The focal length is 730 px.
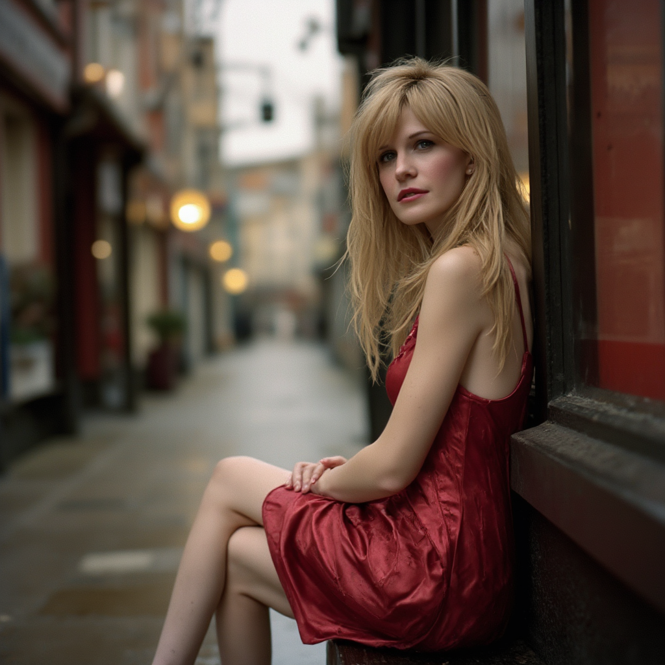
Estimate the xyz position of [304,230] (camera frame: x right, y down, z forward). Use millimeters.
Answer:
(-2256, -8361, 59438)

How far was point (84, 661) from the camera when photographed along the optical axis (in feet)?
8.38

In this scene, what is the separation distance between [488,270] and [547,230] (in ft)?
0.62

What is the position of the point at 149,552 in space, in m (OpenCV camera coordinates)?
(-0.95, 1.15, 3.79)

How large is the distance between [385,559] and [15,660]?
163 cm

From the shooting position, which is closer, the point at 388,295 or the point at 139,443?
the point at 388,295

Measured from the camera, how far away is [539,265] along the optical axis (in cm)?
175

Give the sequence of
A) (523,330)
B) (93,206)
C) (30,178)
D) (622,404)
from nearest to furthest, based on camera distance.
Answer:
1. (622,404)
2. (523,330)
3. (30,178)
4. (93,206)

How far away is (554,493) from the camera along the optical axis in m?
1.46

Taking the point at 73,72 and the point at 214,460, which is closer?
the point at 214,460

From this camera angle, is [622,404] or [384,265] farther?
[384,265]

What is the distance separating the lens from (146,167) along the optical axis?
12500mm

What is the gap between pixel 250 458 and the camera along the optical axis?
6.90 feet

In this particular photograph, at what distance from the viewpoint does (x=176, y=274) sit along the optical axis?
736 inches

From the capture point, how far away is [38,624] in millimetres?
2881

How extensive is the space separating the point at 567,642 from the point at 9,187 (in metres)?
7.36

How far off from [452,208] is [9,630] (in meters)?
2.35

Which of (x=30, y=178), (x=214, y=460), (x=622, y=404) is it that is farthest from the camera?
(x=30, y=178)

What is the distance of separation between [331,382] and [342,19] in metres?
9.57

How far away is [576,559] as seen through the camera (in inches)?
60.1

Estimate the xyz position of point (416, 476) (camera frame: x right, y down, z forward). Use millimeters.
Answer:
(209, 358, 1809)

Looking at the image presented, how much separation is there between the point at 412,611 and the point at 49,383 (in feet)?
21.8

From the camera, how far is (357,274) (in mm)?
2086
